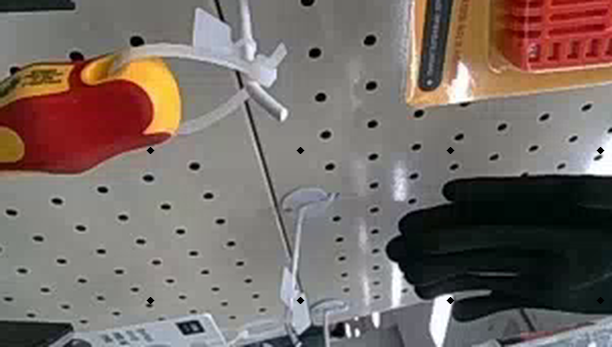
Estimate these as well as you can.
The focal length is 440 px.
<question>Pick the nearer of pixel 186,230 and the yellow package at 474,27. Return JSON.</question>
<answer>{"value": "yellow package at 474,27"}</answer>
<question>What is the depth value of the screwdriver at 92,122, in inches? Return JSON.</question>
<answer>{"value_in": 4.5}</answer>
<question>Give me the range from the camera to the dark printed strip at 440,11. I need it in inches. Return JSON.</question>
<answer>{"value_in": 5.2}</answer>
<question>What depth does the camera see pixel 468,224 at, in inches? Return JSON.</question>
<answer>{"value_in": 9.8}</answer>
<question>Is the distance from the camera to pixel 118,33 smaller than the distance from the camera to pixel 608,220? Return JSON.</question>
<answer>{"value": true}</answer>
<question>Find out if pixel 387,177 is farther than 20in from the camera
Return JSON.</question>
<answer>{"value": false}</answer>
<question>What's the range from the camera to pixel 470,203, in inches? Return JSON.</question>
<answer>{"value_in": 9.9}</answer>
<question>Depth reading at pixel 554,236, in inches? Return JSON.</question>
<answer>{"value_in": 9.3}</answer>
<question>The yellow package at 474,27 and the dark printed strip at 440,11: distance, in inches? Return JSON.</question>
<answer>{"value_in": 0.5}</answer>
